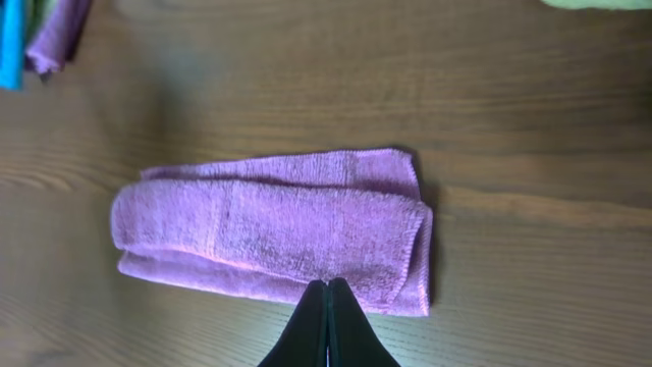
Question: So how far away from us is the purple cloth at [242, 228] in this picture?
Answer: Looks like 0.295 m.

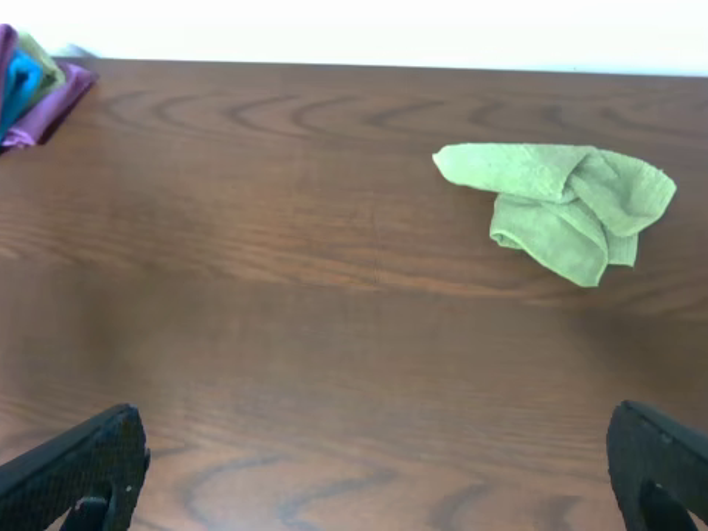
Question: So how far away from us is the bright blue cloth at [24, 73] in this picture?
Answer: Looks like 0.617 m.

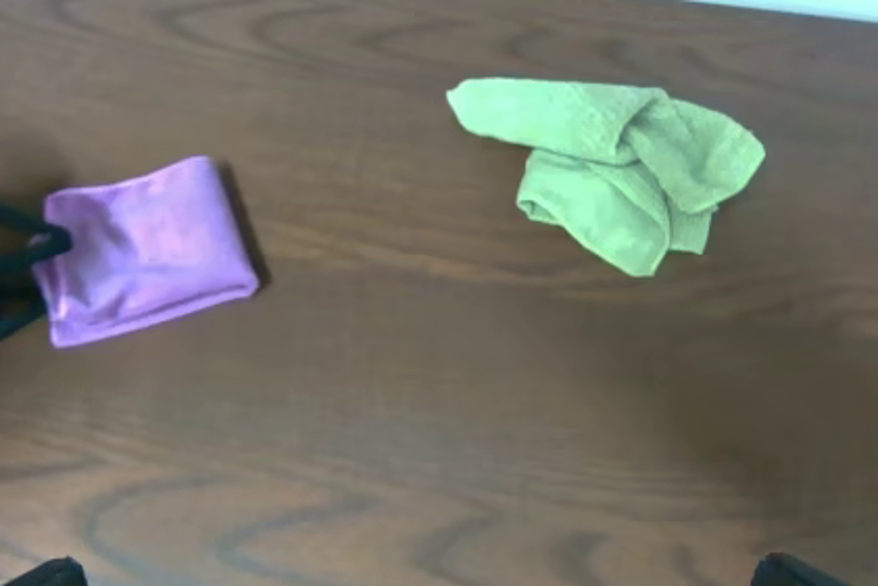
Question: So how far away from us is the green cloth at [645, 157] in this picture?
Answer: Looks like 0.539 m.

